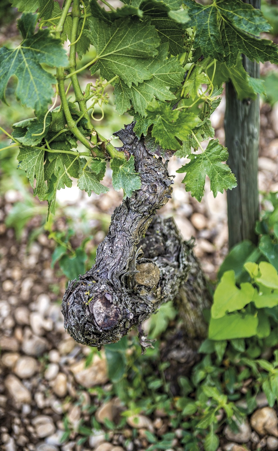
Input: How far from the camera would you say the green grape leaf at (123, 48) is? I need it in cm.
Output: 57.1
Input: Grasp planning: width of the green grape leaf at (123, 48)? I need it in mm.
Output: 109
